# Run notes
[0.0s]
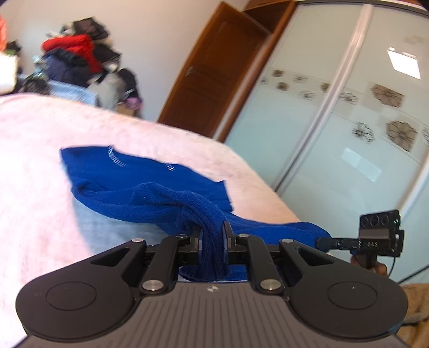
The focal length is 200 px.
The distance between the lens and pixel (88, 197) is 0.295 m.
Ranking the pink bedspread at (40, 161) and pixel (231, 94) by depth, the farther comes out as pixel (231, 94).
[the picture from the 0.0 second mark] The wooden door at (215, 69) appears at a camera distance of 2.498 m.
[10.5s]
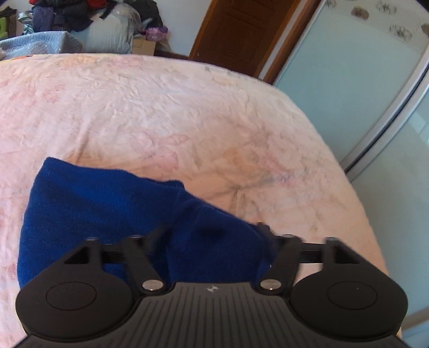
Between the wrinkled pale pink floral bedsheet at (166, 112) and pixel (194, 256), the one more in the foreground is pixel (194, 256).
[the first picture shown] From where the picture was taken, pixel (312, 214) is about 1.023 m away.
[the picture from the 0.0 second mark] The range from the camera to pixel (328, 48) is 1.014 m.
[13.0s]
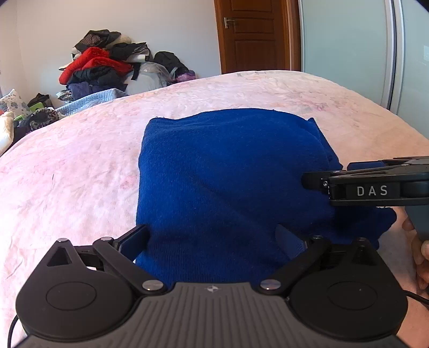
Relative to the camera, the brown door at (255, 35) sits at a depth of 1.908 m.
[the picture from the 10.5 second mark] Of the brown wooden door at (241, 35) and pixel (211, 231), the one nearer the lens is pixel (211, 231).
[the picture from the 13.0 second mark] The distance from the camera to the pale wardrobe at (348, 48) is 0.665 m.
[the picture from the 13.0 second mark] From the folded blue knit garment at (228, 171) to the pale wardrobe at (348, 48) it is 1.047 m.
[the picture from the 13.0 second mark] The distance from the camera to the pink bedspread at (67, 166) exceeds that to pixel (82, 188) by 0.054 m.
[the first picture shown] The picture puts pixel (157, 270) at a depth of 0.070 m.
